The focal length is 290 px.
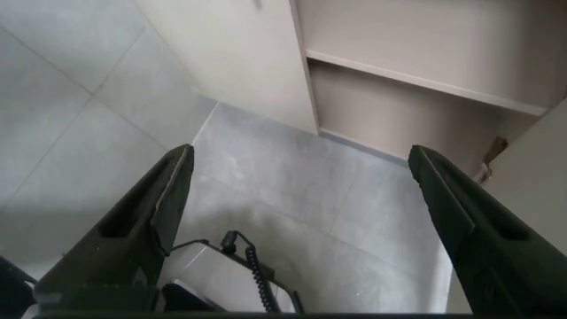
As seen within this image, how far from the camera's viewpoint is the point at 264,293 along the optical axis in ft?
1.798

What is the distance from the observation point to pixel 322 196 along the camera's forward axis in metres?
0.848

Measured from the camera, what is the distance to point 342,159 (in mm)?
876

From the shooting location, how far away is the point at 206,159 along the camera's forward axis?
0.981 meters

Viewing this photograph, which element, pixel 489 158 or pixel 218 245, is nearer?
pixel 489 158

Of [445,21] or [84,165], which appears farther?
[84,165]

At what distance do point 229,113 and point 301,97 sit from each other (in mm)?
431

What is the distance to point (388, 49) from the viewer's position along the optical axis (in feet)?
1.683

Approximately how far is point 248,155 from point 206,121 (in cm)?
21.5

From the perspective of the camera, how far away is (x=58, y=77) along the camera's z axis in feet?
1.927

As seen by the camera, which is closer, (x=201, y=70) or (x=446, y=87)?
(x=446, y=87)

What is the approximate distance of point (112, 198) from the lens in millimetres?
819

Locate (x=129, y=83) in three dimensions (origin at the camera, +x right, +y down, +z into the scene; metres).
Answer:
(-0.385, -0.186, 0.726)

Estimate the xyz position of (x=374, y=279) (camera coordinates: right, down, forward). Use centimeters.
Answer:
(22.9, 30.8, 73.7)

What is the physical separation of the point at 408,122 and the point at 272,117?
364mm

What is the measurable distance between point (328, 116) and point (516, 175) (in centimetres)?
44.9

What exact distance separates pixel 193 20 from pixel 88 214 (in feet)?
1.915

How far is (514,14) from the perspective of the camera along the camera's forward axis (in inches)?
19.48

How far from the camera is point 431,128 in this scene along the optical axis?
0.712 metres

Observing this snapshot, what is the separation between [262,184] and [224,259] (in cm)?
30.8

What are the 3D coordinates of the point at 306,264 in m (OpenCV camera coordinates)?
(0.063, 0.288, 0.789)
